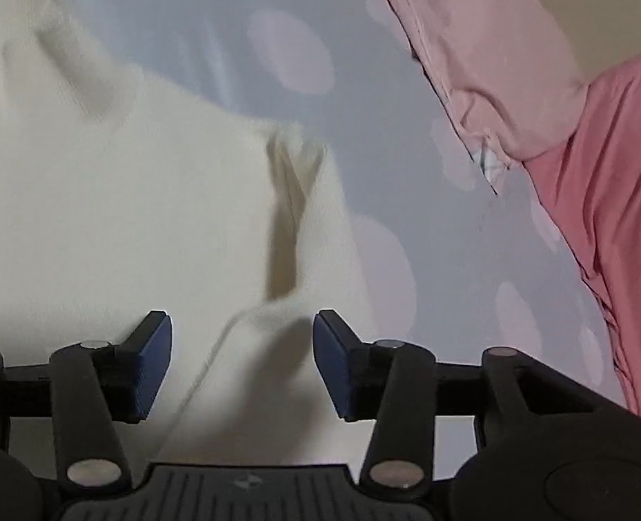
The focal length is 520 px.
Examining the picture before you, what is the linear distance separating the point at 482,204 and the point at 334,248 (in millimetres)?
231

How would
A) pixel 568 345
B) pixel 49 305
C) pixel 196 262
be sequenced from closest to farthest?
pixel 49 305, pixel 196 262, pixel 568 345

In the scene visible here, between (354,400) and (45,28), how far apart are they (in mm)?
181

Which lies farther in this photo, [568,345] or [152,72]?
[568,345]

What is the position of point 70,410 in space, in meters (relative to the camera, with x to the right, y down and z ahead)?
(-0.040, 0.025, 0.076)

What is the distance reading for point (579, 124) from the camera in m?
0.526

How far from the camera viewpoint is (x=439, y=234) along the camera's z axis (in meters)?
0.327

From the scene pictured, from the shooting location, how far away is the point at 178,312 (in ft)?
0.569

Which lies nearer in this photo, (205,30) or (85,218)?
(85,218)

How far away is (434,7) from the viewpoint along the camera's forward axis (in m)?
0.442

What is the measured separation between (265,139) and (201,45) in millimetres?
59

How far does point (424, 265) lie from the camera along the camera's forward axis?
0.299 meters

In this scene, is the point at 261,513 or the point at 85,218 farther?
the point at 85,218

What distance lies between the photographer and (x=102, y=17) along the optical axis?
0.655 ft

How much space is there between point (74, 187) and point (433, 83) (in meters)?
0.342

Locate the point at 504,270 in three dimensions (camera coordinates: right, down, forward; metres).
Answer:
(0.139, 0.010, 0.379)

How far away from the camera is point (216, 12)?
0.850 feet

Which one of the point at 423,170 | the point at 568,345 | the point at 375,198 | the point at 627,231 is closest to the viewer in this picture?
the point at 375,198

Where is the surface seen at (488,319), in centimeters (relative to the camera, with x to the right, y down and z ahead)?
(11.1, 3.9, 33.1)

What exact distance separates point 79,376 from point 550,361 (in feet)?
1.237

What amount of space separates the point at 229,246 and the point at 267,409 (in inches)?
2.57

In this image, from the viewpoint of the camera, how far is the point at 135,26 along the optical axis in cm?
21.1

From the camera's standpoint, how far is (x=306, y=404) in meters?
0.187
